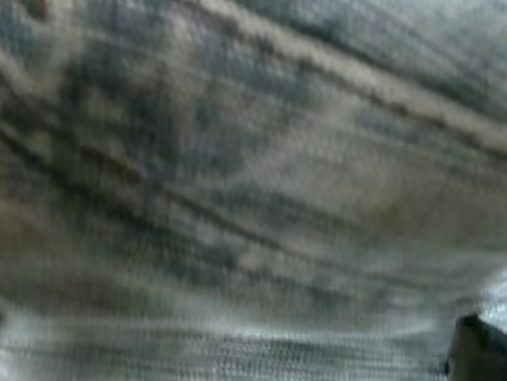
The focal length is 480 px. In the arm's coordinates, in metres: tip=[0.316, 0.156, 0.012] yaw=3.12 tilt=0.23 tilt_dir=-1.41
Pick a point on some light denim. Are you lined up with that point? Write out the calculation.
Light denim: pixel (310, 125)
Going straight down, the gripper lands at: (218, 344)
Gap right in the image ≈ 0.017 m
Gap up in the image ≈ 0.043 m
Image right, in the arm's axes = (cos(yaw), sin(yaw)) = (cos(3.12), sin(3.12)) = (-1.000, 0.022)
Image up, in the arm's axes = (-sin(yaw), cos(yaw)) = (-0.022, -1.000)
Move = gap right × image right + gap up × image up = 0.017 × (-1.000, 0.022) + 0.043 × (-0.022, -1.000) = (-0.018, -0.043) m
New position = tip + move = (0.316, 0.156) + (-0.018, -0.043) = (0.298, 0.113) m
Length of the move = √((-0.018)² + (-0.043)²) = 0.047 m
Lined up (within 0.02 m)? 0.047 ≥ 0.02, so no
